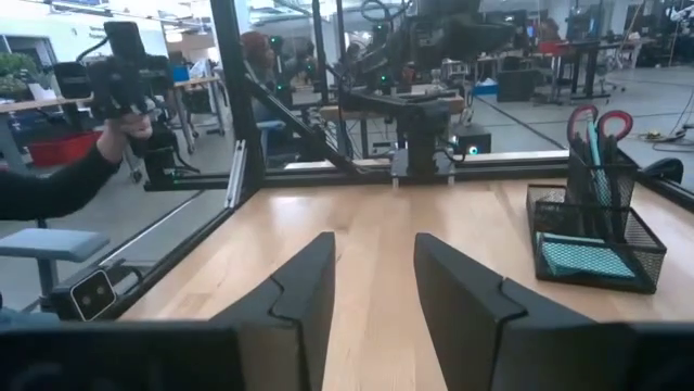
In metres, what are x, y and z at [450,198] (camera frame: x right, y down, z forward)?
(0.179, 0.007, 0.601)

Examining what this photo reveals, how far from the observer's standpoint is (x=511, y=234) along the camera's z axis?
18.54 inches

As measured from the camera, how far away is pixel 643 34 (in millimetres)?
4262

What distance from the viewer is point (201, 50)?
4526 millimetres

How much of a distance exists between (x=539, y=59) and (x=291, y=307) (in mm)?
5563

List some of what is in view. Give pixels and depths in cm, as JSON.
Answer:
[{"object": "teal pencil", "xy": [595, 147], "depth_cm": 46.6}]

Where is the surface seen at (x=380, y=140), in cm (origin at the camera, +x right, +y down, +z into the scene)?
(33.4, -52.2, 344.6)

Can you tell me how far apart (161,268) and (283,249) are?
16.2 cm

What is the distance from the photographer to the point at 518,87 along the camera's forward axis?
480.7 cm

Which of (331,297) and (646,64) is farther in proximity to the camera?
(646,64)

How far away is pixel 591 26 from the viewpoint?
437.6 cm

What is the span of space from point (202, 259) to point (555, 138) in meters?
4.007

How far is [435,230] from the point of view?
0.501 m

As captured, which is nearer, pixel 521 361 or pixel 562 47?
pixel 521 361

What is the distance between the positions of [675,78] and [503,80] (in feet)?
6.387

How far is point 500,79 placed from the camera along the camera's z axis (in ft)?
15.768

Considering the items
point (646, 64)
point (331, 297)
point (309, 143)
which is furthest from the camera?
point (646, 64)

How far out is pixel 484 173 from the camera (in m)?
0.668
